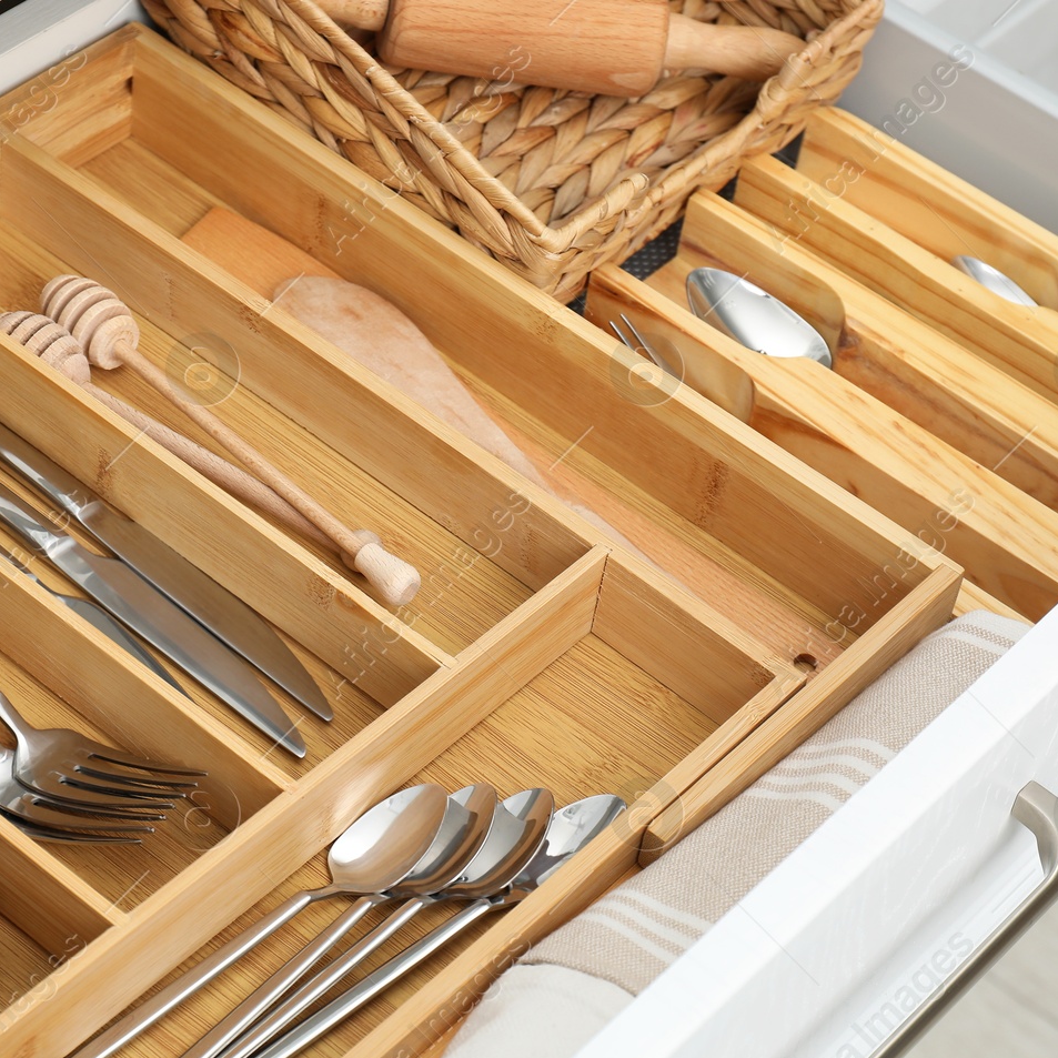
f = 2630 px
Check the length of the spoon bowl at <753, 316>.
58 millimeters
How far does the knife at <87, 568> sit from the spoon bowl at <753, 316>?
256 millimeters
